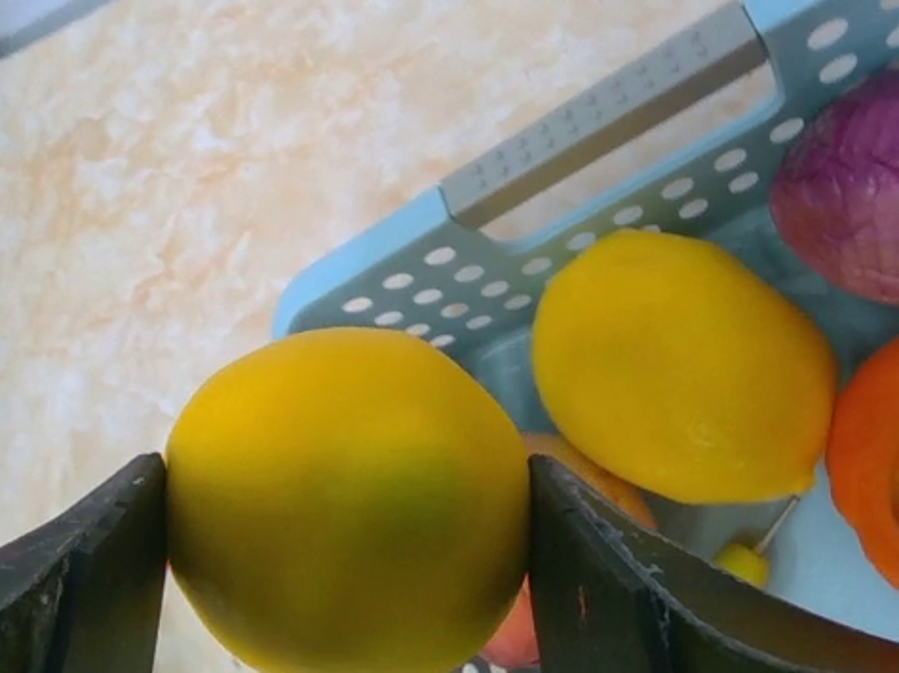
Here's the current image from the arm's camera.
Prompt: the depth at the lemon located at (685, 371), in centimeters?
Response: about 19.2 centimeters

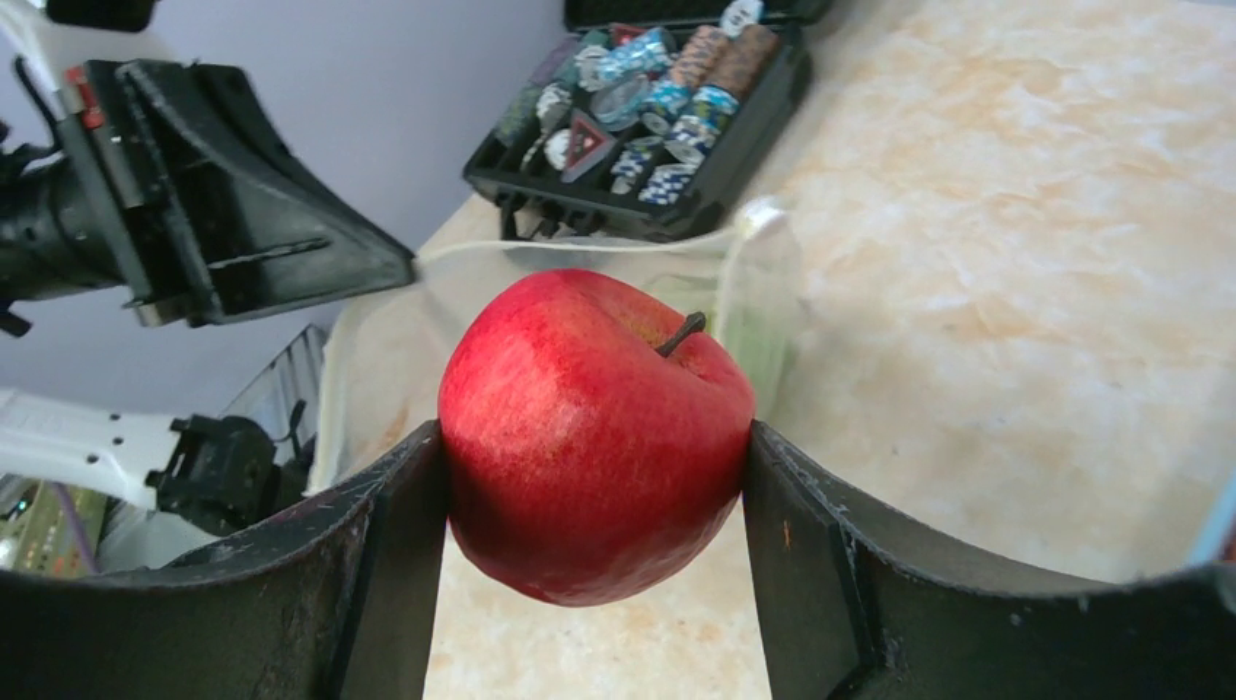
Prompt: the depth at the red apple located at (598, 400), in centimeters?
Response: about 11.8 centimeters

